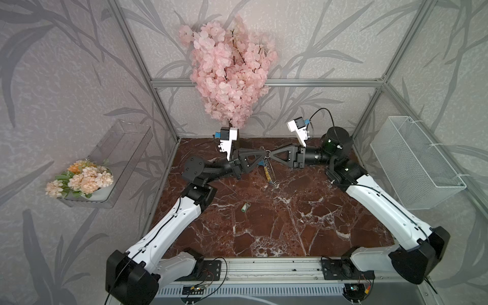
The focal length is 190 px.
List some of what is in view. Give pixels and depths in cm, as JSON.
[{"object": "key with green tag", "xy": [246, 205], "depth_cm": 92.8}, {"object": "white wire mesh basket", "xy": [411, 176], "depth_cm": 79.1}, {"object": "pink cherry blossom tree", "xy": [230, 77], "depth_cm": 76.3}]
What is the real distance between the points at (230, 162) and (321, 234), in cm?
60.0
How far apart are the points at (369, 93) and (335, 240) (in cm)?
79.6
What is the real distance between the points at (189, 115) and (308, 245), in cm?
95.7
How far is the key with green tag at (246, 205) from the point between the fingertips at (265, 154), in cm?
45.8
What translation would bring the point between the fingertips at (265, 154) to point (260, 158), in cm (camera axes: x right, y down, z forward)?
-1.4, 1.2, -0.1
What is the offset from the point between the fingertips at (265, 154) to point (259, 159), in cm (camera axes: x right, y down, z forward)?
-1.6, 1.3, -0.1
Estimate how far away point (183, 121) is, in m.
1.176
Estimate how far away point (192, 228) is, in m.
0.864
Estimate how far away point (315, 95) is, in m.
1.053
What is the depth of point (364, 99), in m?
1.065
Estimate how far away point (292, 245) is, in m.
0.814
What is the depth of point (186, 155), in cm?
113.5
